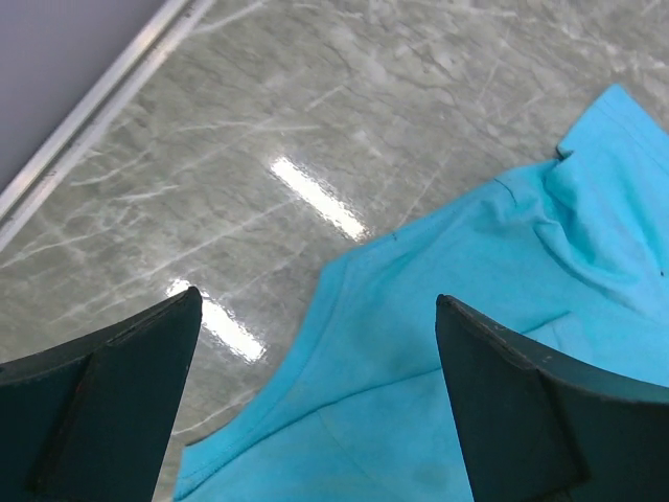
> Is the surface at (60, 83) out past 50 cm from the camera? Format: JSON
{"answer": false}
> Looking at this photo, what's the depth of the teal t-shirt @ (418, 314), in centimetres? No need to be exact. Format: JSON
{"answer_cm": 27}
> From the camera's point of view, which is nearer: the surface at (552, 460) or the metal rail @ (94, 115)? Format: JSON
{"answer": "surface at (552, 460)"}
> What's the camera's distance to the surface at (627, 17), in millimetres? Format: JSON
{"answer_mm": 281}
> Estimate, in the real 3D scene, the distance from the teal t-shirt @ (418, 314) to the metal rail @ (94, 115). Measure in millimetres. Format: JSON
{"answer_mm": 253}
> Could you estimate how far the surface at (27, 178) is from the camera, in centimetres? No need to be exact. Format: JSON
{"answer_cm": 27}
